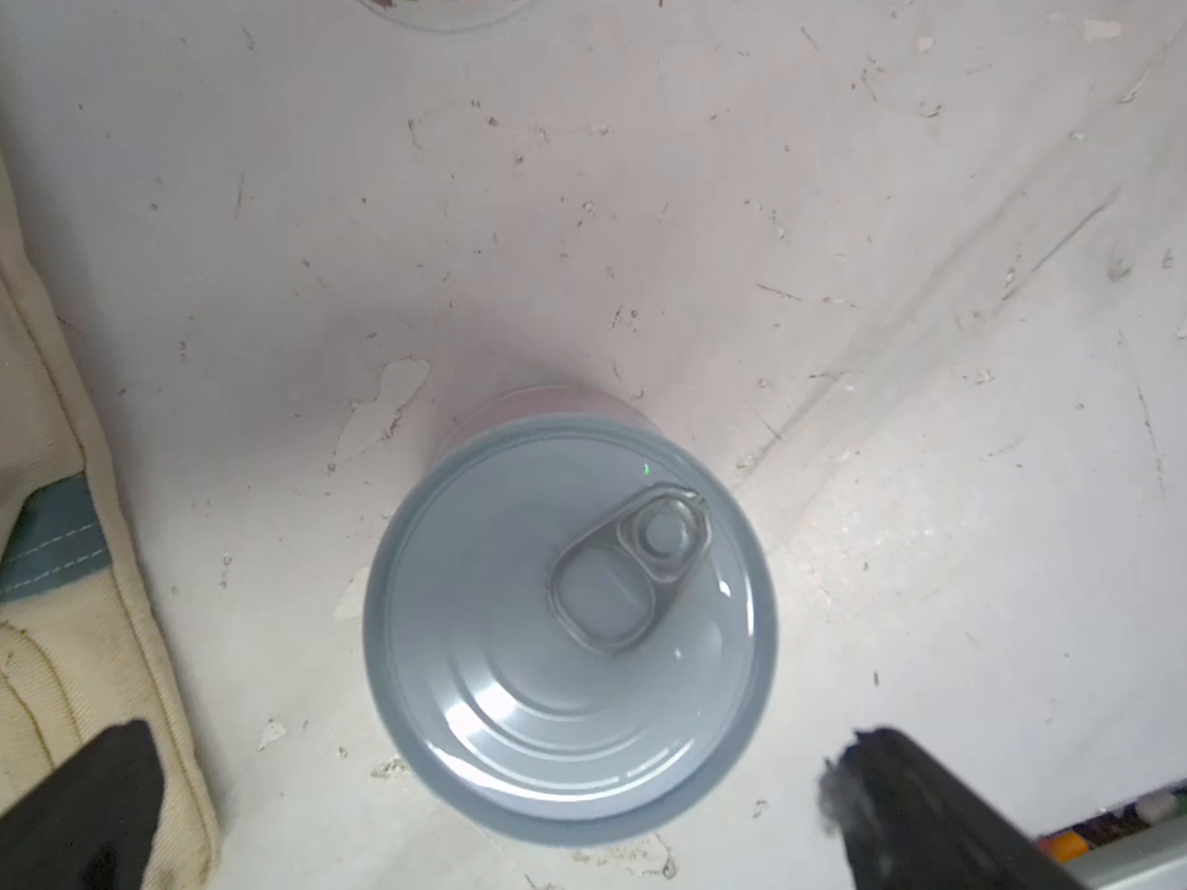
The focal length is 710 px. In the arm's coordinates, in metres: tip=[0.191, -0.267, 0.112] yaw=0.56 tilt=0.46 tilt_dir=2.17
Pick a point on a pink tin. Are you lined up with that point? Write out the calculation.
Pink tin: pixel (570, 620)
Where the gripper would land: (513, 658)
Error right in the picture ≈ 0.011 m
Error up in the picture ≈ 0.006 m
Picture right, in the arm's axes = (cos(yaw), sin(yaw)) = (cos(0.56), sin(0.56)) = (0.847, 0.531)
Picture up, in the arm's axes = (-sin(yaw), cos(yaw)) = (-0.531, 0.847)
Move = error right × picture right + error up × picture up = 0.011 × (0.847, 0.531) + 0.006 × (-0.531, 0.847) = (0.006, 0.011) m
Goal = tip + move = (0.191, -0.267) + (0.006, 0.011) = (0.197, -0.256) m
Length of the move = √(0.006² + 0.011²) = 0.013 m
Lined up (within 0.02 m)? 0.013 < 0.02, so yes
